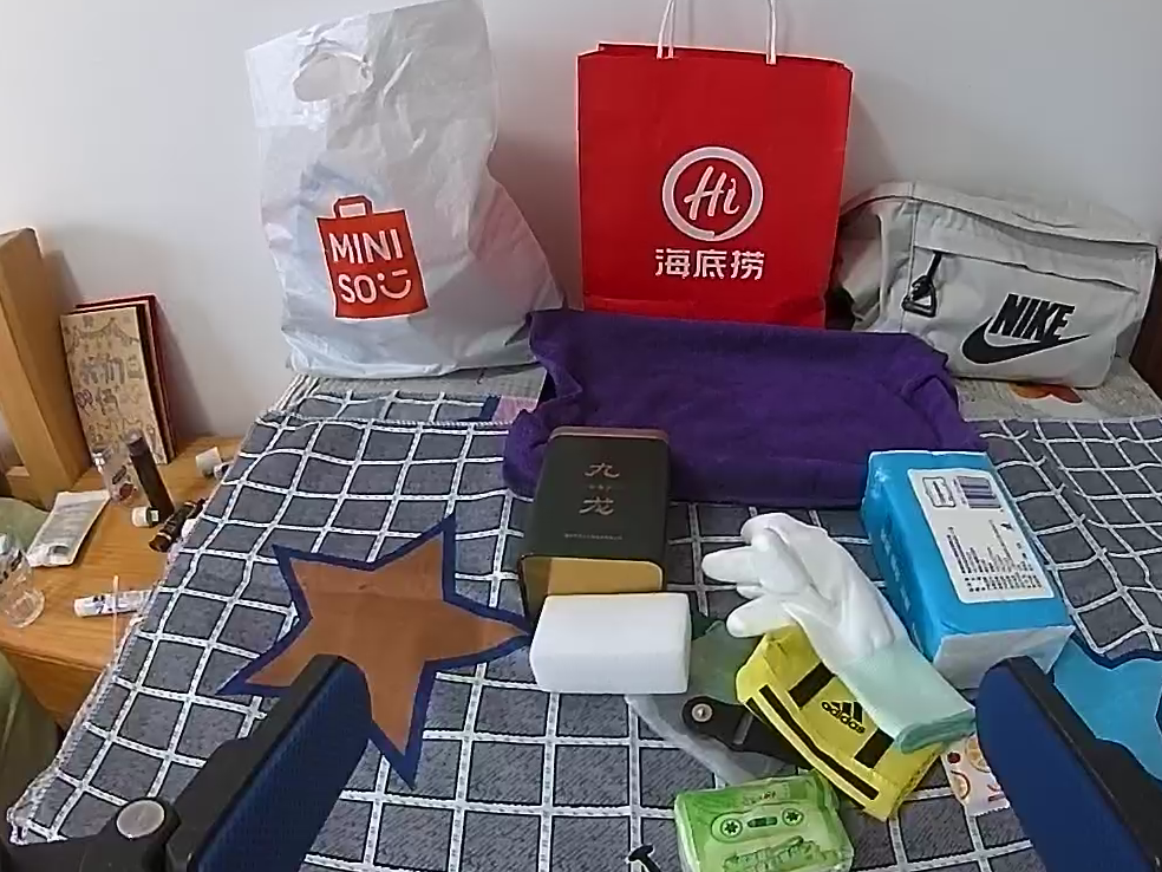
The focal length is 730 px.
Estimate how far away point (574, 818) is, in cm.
31.7
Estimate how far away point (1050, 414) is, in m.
0.640
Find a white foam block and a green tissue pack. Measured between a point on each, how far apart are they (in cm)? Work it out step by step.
White foam block: pixel (599, 644), depth ≈ 36.4 cm
Green tissue pack: pixel (756, 841), depth ≈ 28.8 cm
Offset across the image ≈ 10.5 cm
Depth offset = 36.4 - 28.8 = 7.6 cm
Straight-line distance = √(offset across the image² + depth offset²) = √(10.5² + 7.6²) = 13.0 cm
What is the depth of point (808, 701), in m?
0.346
